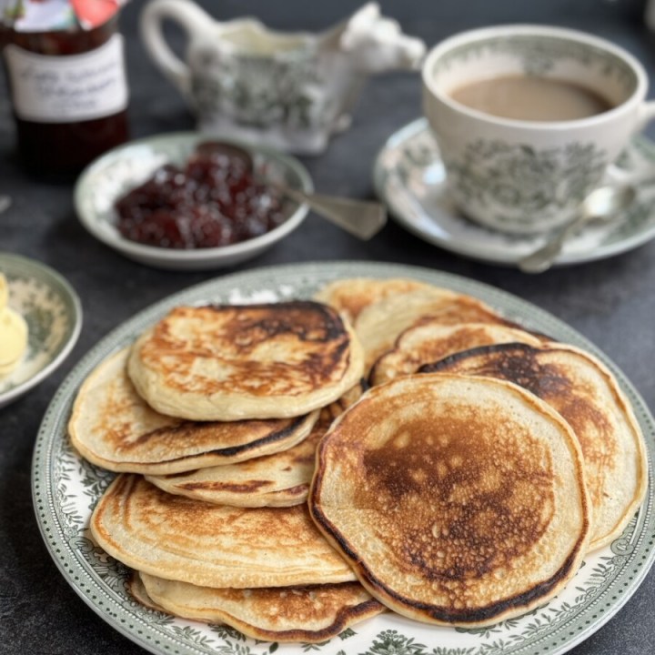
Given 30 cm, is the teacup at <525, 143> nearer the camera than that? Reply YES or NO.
NO

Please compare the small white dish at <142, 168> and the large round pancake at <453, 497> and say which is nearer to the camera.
the large round pancake

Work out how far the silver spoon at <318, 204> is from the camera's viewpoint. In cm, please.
approx. 62.3 cm

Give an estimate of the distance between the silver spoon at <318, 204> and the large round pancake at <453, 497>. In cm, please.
approx. 21.3 cm

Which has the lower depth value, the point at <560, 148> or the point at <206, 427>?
the point at <206, 427>

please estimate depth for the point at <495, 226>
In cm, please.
approx. 61.5 cm

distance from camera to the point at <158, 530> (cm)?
approx. 45.3 cm

